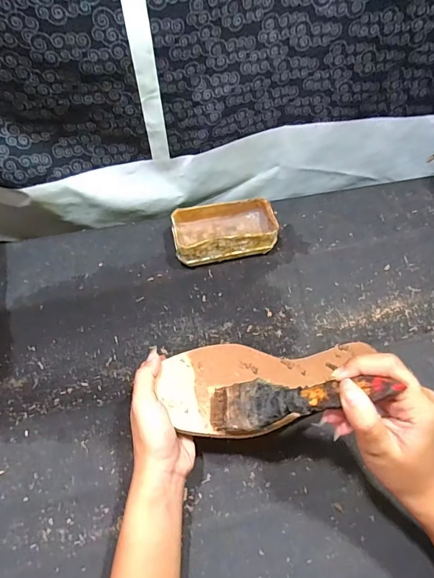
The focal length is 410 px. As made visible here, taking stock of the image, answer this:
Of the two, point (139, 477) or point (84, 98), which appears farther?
point (84, 98)

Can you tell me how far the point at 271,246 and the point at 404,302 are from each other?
18.5cm

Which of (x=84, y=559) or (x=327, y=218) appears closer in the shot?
(x=84, y=559)

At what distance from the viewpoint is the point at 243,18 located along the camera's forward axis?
1.845ft

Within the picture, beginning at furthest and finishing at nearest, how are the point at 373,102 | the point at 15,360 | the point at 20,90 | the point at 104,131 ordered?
the point at 373,102 > the point at 104,131 > the point at 20,90 > the point at 15,360

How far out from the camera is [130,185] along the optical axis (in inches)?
28.24

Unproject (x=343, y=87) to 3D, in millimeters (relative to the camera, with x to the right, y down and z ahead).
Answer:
(212, -336, 688)

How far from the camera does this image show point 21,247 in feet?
1.77

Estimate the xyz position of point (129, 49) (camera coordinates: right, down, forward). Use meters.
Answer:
(-0.114, -0.312, 0.537)

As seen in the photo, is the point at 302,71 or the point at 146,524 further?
the point at 302,71

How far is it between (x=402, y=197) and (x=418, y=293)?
143 mm

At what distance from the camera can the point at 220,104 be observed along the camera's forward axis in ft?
2.12

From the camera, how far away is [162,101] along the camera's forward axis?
0.61 metres

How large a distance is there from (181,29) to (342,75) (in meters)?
0.28

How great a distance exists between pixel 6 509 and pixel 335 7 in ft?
2.39

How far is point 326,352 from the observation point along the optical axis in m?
0.42

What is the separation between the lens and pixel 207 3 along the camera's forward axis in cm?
52.1

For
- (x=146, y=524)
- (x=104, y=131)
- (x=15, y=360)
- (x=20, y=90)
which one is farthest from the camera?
(x=104, y=131)

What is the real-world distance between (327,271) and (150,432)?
12.10 inches

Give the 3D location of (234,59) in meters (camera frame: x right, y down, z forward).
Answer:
(0.025, -0.335, 0.601)

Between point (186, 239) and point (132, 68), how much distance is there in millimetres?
247

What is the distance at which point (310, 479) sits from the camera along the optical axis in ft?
1.27

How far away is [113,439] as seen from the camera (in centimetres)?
40.6
